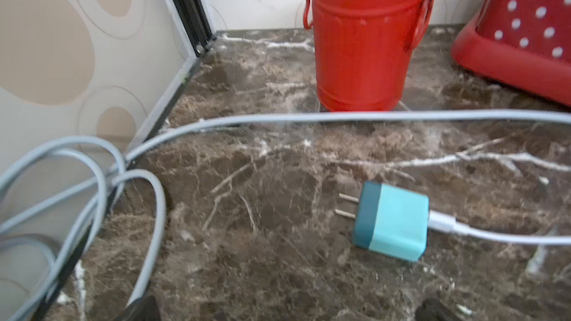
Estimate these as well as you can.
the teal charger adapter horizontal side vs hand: right
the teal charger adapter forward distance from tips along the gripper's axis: 0.086 m
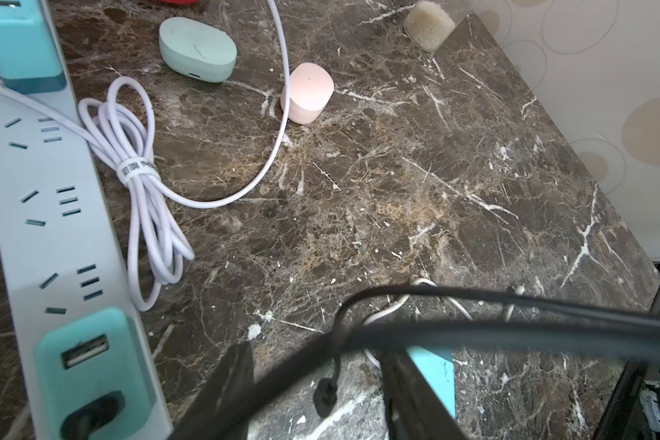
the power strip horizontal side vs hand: left
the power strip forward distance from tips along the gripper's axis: 0.055 m
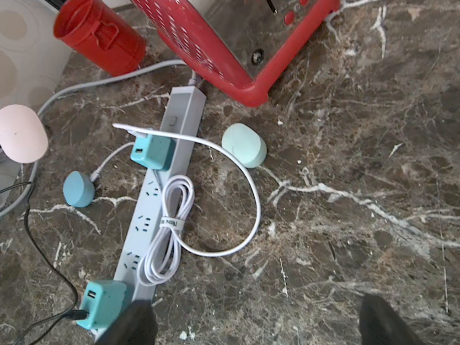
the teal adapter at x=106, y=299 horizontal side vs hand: left
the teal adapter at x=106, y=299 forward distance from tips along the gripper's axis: 0.155 m
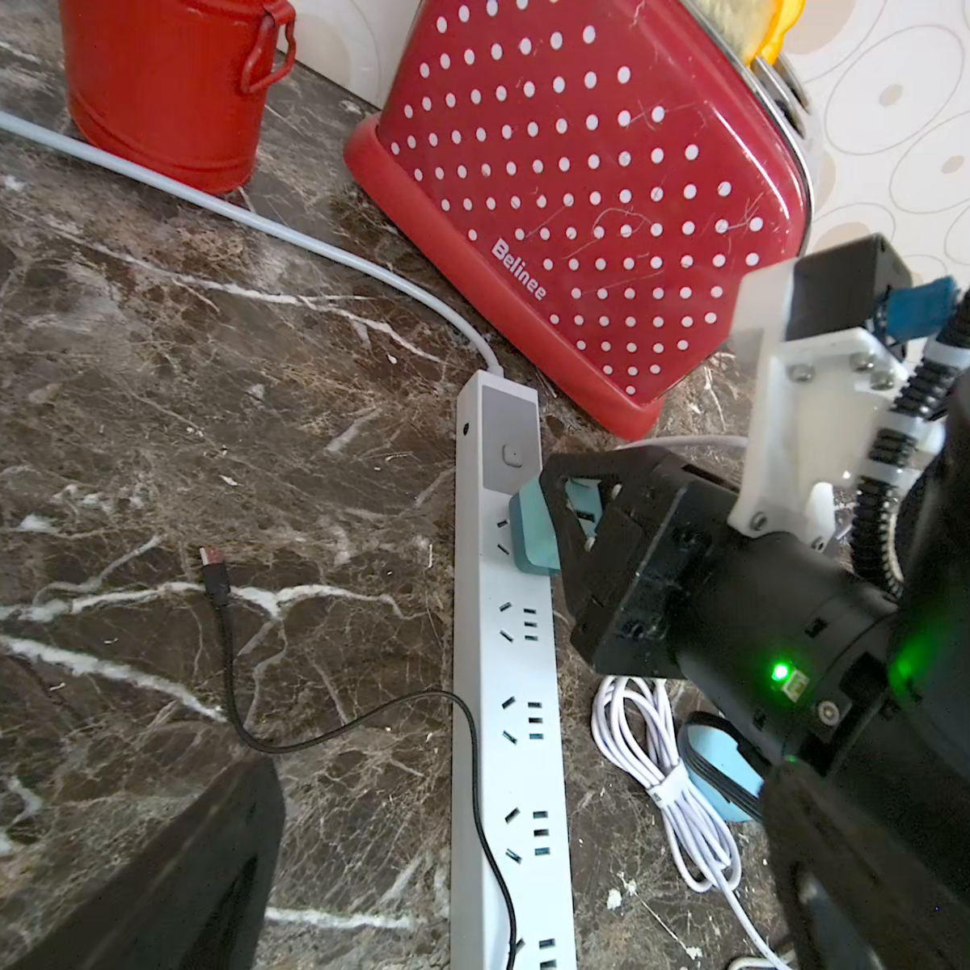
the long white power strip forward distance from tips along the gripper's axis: 0.145 m
